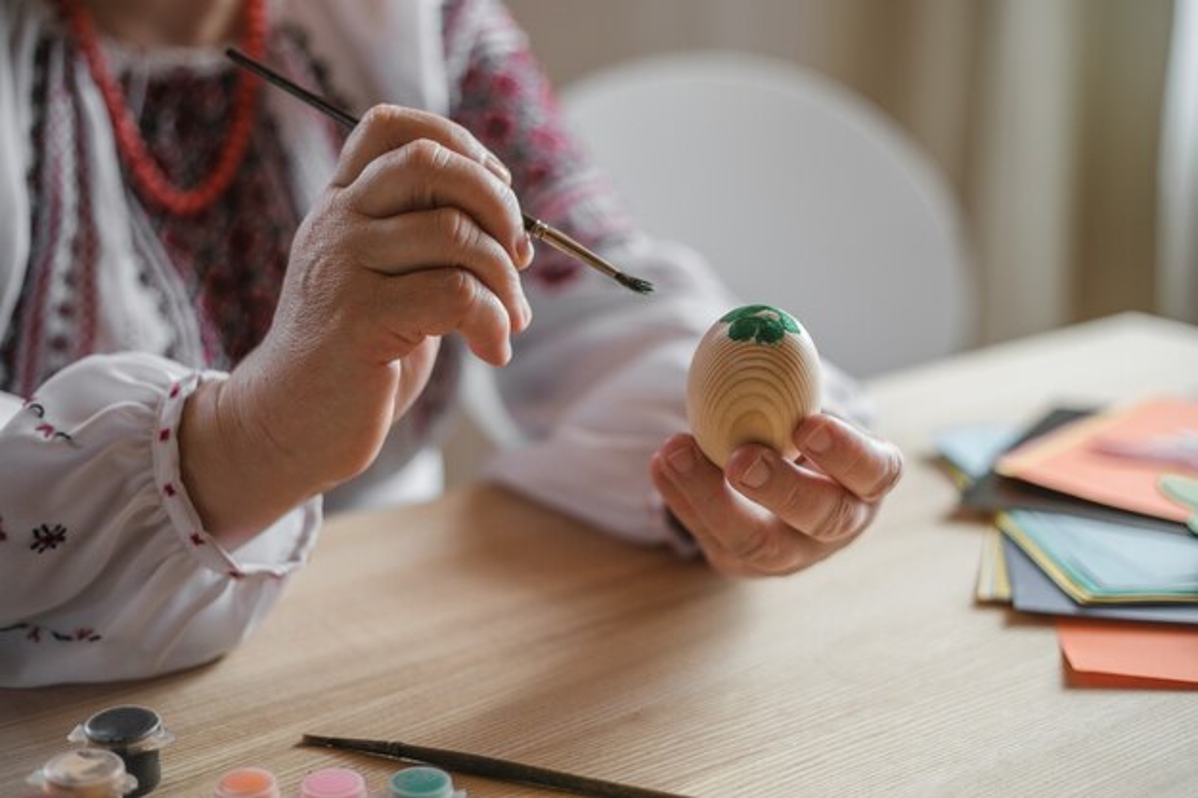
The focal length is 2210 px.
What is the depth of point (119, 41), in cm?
100.4
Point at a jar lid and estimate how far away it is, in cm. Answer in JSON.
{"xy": [125, 730], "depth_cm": 69.9}
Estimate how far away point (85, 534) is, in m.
0.77
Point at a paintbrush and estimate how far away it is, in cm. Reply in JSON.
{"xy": [531, 224], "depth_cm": 75.3}
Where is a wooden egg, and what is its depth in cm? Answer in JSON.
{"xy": [753, 383], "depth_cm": 75.2}
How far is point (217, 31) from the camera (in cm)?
102.6
